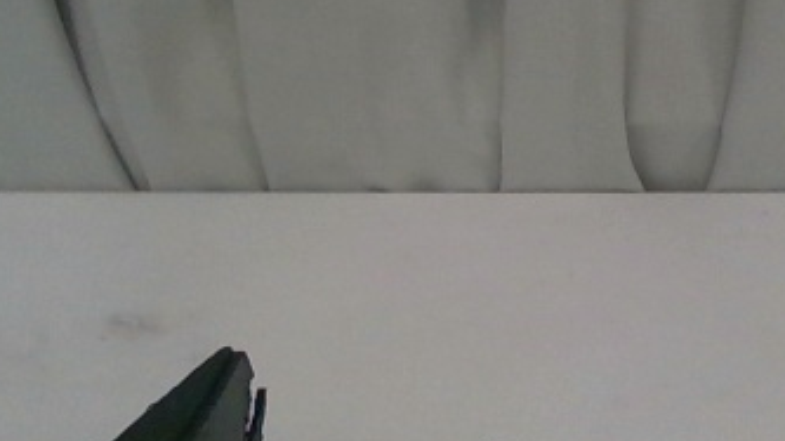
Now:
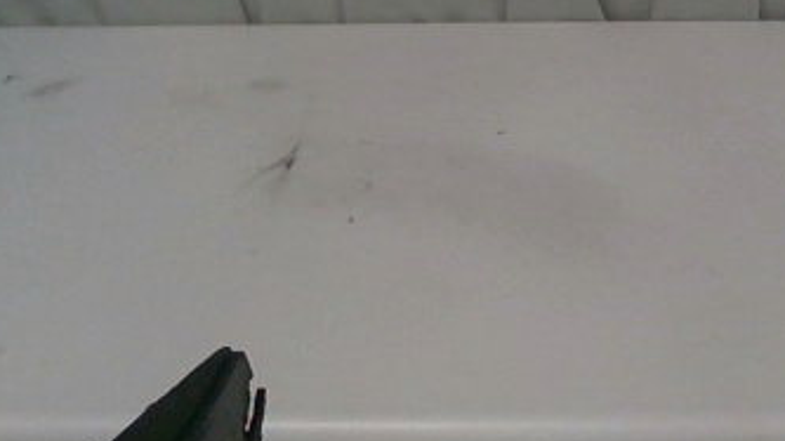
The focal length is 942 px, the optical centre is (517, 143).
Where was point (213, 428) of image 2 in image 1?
on the gripper
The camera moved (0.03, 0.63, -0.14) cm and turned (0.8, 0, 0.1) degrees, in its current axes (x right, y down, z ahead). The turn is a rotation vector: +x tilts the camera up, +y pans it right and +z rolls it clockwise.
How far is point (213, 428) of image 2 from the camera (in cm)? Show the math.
In image 1: it moves with the camera, so can't triangulate
Estimated depth ≈ 8.9 cm
